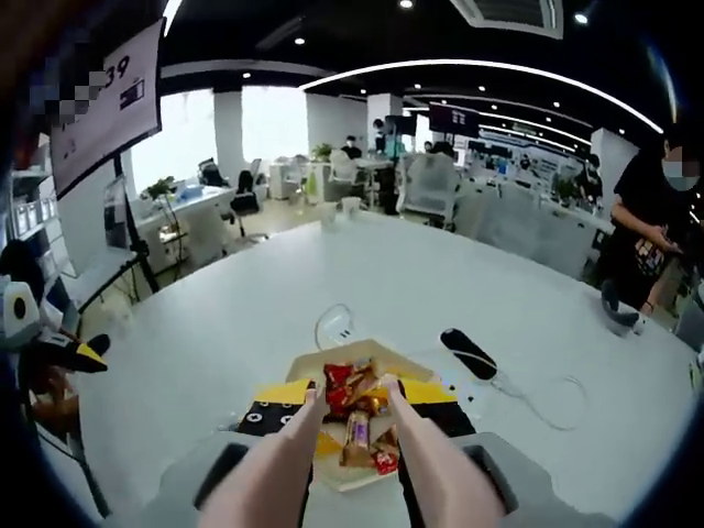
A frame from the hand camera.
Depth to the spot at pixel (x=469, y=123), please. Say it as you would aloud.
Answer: Two hundred one centimetres
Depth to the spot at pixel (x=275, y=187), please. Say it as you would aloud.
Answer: Four hundred thirty centimetres
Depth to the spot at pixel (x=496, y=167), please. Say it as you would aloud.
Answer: Four hundred fifty-four centimetres
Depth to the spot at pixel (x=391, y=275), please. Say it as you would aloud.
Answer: Fifty-five centimetres
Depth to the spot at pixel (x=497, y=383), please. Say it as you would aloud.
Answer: Twenty-eight centimetres
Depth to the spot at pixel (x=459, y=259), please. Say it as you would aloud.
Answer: Sixty-three centimetres
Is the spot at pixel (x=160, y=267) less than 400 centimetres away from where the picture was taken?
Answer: Yep
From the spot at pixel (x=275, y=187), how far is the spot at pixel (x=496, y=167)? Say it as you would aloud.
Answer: Five hundred fourteen centimetres
